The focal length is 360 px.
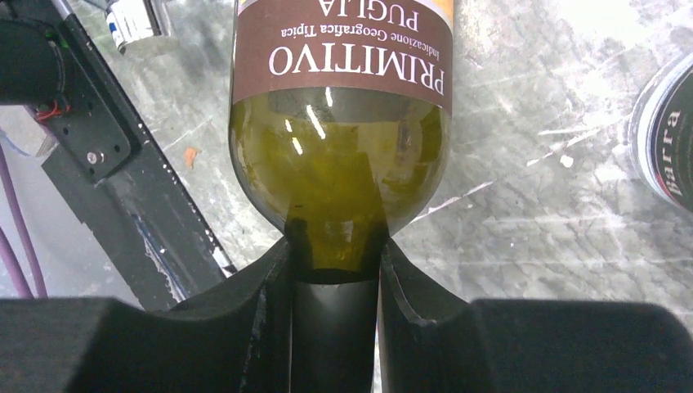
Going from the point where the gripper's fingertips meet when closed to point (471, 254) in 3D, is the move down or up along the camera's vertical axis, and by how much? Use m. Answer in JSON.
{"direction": "down", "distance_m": 0.021}

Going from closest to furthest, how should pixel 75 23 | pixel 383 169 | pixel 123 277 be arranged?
pixel 383 169
pixel 75 23
pixel 123 277

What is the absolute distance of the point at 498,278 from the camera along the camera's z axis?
0.780ft

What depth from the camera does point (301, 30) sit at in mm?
92

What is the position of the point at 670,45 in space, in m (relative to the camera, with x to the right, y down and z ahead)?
(0.163, -0.077, 0.180)

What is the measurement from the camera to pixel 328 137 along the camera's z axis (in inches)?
3.73

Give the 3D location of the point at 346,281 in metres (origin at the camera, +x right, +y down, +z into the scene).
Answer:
(-0.002, 0.027, 0.110)

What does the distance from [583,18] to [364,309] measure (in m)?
0.193

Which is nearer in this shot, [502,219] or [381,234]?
[381,234]

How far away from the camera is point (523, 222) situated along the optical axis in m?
0.224

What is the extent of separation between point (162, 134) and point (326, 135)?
24.8 cm

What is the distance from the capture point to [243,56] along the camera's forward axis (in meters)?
0.103

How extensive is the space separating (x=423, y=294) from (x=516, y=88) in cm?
17.0

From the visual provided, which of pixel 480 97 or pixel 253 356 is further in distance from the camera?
pixel 480 97

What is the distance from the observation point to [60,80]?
11.04 inches

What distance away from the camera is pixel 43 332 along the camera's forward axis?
3.2 centimetres

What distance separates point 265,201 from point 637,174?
21.0 cm

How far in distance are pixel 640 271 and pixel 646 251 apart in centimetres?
1.3

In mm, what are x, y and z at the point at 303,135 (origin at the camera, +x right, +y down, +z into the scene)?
(-13, -16, 96)

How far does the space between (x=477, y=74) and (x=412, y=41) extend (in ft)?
0.433

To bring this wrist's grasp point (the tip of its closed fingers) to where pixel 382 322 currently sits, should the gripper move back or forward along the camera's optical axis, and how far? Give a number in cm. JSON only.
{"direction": "back", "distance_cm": 3.7}

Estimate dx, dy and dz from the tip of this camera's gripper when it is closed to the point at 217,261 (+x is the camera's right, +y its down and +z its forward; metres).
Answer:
(-0.111, 0.039, 0.156)

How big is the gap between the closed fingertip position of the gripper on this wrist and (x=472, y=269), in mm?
131

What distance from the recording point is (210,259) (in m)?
0.307

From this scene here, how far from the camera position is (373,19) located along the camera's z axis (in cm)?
9.1

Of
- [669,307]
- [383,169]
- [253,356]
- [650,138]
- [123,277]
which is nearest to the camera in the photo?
[253,356]

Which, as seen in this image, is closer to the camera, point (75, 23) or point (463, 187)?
point (463, 187)
